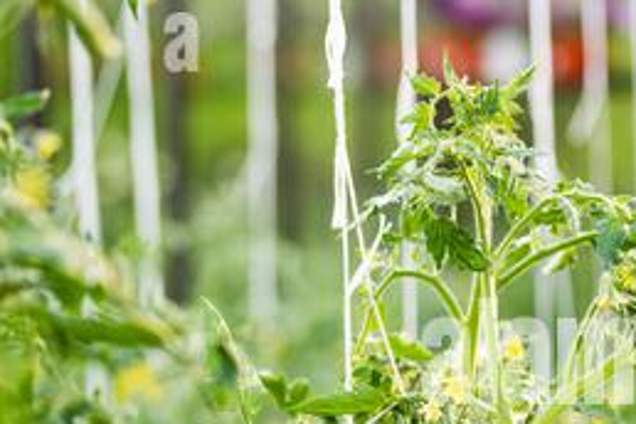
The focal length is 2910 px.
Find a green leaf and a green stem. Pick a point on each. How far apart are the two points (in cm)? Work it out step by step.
Green leaf: at (341, 405), depth ≈ 177.6 cm
Green stem: at (615, 358), depth ≈ 178.1 cm
Gap in the image plane ≈ 17.0 cm
Depth gap = 178.1 − 177.6 = 0.5 cm
Distance = √(gap in the image plane² + depth gap²) = √(17.0² + 0.5²) = 17.0 cm
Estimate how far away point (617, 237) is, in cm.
174.3
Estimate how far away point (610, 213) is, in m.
1.755
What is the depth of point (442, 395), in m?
1.810
